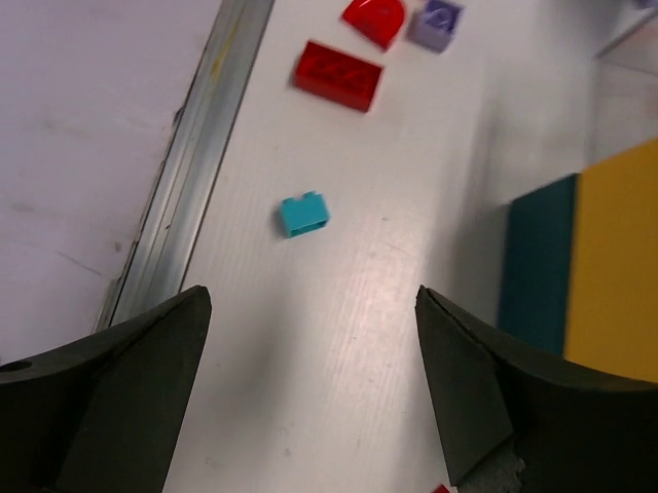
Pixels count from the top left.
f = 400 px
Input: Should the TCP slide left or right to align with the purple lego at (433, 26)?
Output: Right.
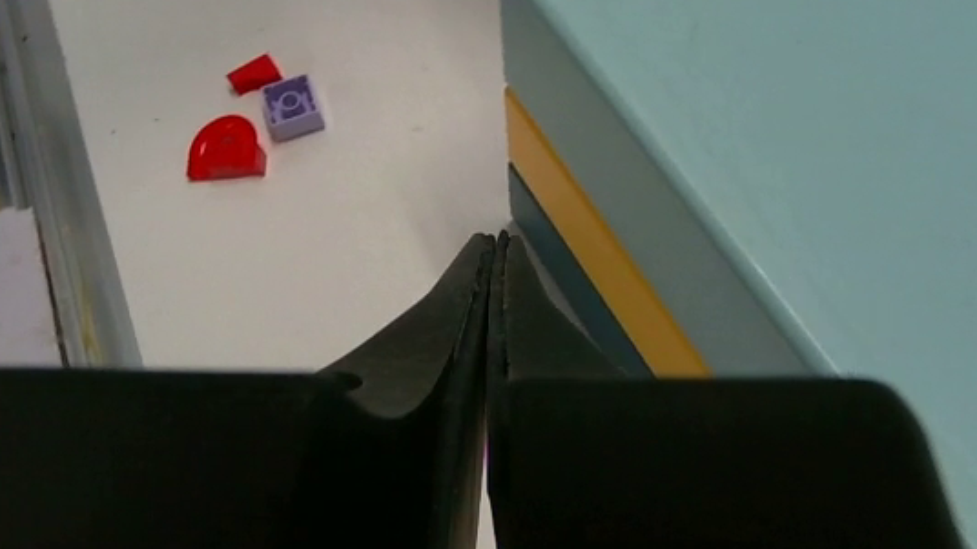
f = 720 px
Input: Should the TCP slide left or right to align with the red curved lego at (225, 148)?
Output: Left.
